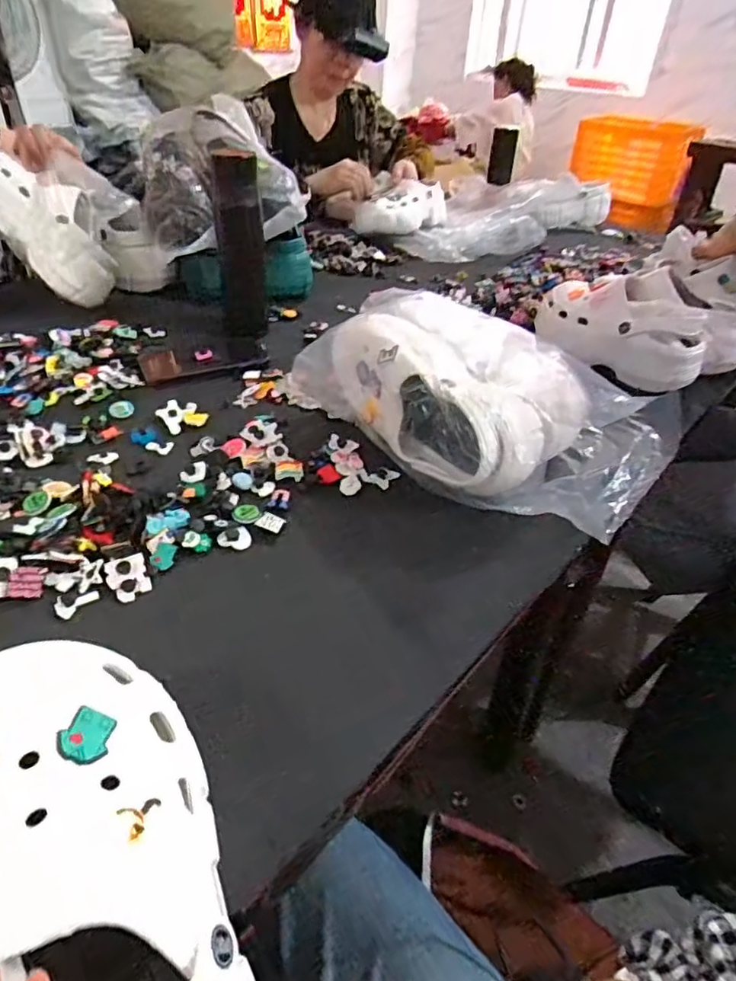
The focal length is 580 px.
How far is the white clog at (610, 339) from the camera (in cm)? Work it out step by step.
Endpoints: (535, 333), (708, 333)
Real size ~ 24.4 cm
Apparent size = 708 - 535 = 173 px
Depth = focal length * real size / apparent size = 580 * 24.4 / 173 = 81.8 cm
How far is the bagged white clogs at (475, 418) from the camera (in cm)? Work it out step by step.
Endpoints: (316, 340), (652, 486)
Real size ~ 39.8 cm
Apparent size = sqrt((652 - 316)**2 + (486 - 340)**2) = 366 px
Depth = focal length * real size / apparent size = 580 * 39.8 / 366 = 63.1 cm
